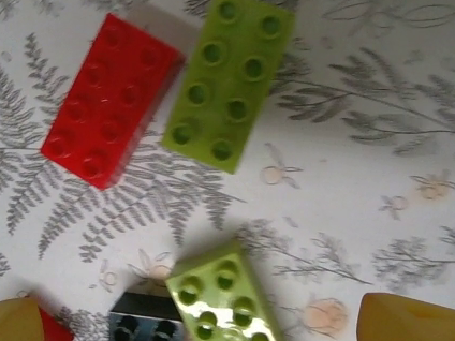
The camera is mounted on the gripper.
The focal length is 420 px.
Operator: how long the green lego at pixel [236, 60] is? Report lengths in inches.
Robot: Approx. 2.5 inches
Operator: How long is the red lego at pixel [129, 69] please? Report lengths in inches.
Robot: Approx. 2.5 inches
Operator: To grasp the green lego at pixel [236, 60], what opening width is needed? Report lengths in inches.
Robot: Approx. 1.2 inches
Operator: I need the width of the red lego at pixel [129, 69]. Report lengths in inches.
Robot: Approx. 1.3 inches
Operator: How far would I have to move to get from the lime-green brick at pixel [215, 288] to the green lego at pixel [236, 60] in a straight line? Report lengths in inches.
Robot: Approx. 3.5 inches
